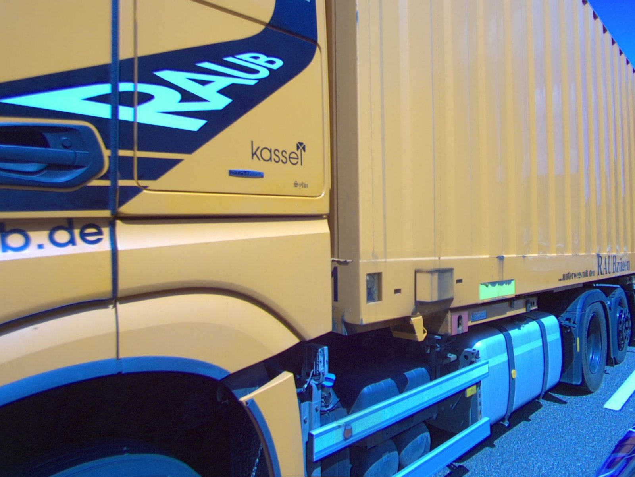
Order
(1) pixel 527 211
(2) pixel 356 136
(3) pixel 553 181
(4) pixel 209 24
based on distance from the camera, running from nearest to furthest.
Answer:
(4) pixel 209 24, (2) pixel 356 136, (1) pixel 527 211, (3) pixel 553 181

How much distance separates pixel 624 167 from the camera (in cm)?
480

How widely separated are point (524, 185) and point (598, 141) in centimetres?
205

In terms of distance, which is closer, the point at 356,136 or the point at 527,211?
the point at 356,136

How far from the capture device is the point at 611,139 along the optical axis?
4.51 meters

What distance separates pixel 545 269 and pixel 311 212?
2.30 meters

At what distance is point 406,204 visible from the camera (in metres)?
2.19

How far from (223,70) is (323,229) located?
2.43 feet

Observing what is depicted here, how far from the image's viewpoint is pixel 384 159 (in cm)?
182

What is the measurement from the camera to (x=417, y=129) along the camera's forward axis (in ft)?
5.57

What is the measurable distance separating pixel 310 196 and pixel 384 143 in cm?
47

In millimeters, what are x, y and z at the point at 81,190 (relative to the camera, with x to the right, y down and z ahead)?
(-726, -140, 1224)

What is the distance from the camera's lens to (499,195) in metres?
2.54

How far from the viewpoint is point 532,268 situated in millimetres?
2817

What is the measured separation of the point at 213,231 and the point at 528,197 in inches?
92.1

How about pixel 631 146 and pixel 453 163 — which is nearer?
pixel 453 163

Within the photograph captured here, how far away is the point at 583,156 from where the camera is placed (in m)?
3.77

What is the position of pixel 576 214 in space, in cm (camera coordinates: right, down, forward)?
(236, -21, 354)

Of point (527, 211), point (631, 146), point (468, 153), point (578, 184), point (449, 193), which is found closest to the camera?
point (449, 193)

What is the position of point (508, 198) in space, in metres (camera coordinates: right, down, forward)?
(1.31, -0.27, 2.67)

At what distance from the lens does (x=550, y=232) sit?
3142 mm

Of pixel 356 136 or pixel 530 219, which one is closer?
pixel 356 136

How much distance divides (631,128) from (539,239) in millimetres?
3594
